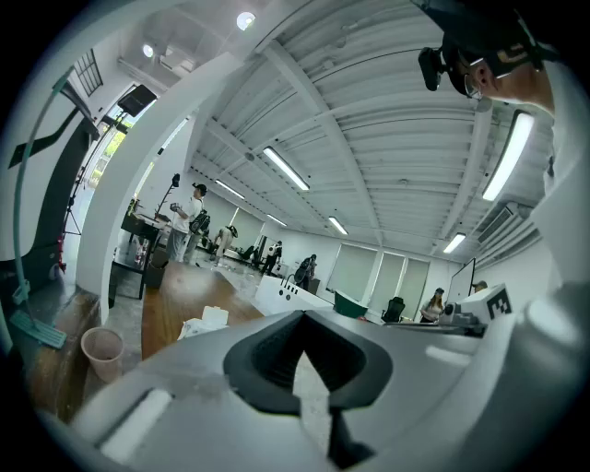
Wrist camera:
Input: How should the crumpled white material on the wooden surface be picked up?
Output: It should be pinched gently from above and lifted straight up.
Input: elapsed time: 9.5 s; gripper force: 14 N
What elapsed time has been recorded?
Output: 9.5 s.
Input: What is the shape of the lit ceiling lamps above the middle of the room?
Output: Long, narrow bars.
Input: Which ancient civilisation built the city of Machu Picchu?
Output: Machu Picchu was built by the Inca civilisation.
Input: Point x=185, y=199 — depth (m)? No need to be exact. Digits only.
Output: 4.4
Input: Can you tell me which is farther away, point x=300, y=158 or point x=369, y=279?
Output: point x=369, y=279
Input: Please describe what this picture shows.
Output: The picture shows a wide fisheye view of a bright white workshop-like room with several people in the background, lit ceiling lamps overhead, and a dark-tipped gripper in the foreground.
